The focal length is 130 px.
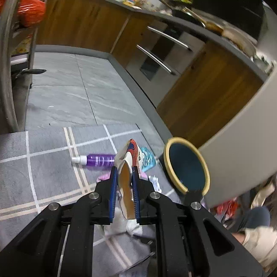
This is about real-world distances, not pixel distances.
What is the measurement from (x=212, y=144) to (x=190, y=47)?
61.4 centimetres

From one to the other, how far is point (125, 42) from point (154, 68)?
61.2cm

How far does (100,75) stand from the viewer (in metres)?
1.088

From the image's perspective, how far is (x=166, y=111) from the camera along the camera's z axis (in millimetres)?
870

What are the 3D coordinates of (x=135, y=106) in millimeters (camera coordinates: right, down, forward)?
(-22, -255, 1035)

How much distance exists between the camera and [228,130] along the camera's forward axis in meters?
0.474

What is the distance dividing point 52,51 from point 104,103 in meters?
1.024

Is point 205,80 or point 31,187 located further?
point 205,80

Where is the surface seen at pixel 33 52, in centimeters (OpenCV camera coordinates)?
(-57.7, -50.3, 43.2)

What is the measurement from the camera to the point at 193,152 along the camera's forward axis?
570mm

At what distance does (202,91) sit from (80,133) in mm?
668

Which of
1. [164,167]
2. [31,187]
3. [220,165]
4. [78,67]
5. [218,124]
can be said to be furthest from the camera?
[78,67]

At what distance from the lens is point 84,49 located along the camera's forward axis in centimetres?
118.9

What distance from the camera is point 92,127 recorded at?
388mm

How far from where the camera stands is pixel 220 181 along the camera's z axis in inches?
20.07

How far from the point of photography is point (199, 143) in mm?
705

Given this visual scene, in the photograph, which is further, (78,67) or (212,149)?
(78,67)

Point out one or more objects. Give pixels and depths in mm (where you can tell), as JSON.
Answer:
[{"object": "grey tile floor", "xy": [75, 85], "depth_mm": 834}, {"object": "chair leg", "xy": [6, 74]}, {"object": "crushed paper cup", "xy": [129, 162]}]
